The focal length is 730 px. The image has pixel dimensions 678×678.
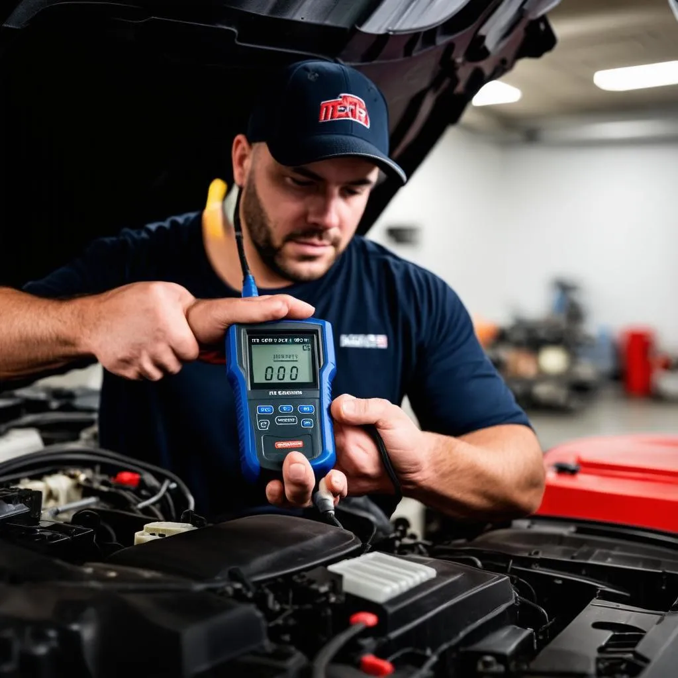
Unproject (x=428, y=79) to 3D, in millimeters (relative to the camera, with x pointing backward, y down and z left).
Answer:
(-1390, -494, -169)

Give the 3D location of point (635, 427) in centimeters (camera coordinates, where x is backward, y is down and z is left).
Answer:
(-526, 64, -213)

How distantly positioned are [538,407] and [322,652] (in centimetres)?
574

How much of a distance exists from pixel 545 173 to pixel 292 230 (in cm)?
718

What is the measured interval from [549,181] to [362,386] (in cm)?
714

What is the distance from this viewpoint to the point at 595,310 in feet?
25.7

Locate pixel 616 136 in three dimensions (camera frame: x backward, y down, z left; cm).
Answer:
(-705, -196, -268)

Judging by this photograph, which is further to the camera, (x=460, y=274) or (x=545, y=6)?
(x=460, y=274)

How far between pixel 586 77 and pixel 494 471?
4554 millimetres

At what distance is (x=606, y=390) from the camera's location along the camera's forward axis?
7.31 metres

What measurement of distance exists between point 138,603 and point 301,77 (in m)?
0.90

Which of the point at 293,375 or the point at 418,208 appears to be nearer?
the point at 293,375

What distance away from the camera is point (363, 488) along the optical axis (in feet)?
3.23

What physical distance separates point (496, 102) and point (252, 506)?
5.53 metres

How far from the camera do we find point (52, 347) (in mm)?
1006

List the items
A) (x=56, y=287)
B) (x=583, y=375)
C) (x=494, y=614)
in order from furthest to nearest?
(x=583, y=375) > (x=56, y=287) > (x=494, y=614)

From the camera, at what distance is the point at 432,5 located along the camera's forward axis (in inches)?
44.4

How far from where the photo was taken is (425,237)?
642 centimetres

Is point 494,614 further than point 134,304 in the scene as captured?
No

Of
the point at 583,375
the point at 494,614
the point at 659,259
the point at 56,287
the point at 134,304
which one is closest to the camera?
the point at 494,614

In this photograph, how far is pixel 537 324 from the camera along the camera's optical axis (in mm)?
6426

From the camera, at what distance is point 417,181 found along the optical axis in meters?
6.18

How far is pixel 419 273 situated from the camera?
4.73ft
